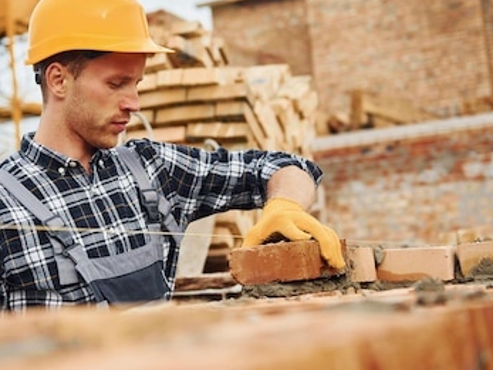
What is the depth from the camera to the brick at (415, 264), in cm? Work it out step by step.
Edges: (377, 266), (454, 263)
Physical size across the line of sight ≈ 24.5 cm
Size in pixels = √((454 - 377)² + (266 - 263)²) = 77 px
Focal length ≈ 830 px
Depth = focal length × physical size / size in pixels = 830 × 24.5 / 77 = 264.1 cm
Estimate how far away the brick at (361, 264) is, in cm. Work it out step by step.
Edges: (361, 246), (361, 283)
Physical size across the line of sight ≈ 11.9 cm
Size in pixels = 283 - 246 = 37 px
Depth = focal length × physical size / size in pixels = 830 × 11.9 / 37 = 266.9 cm
